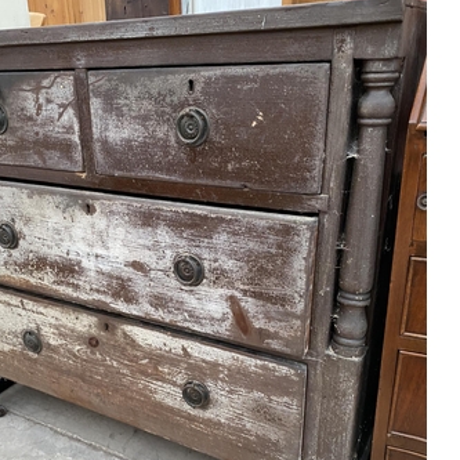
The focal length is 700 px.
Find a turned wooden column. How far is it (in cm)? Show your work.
Pixel: (365, 209)
Edges: (346, 355), (381, 62)
Size in pixels = √((381 - 346)² + (355 - 62)²) = 295 px
Physical size ≈ 58.0 cm
Depth = focal length · physical size / size in pixels = 700 · 58.0 / 295 = 137.6 cm
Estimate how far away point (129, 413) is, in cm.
188.0
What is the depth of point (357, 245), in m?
1.398
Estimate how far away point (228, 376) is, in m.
1.641
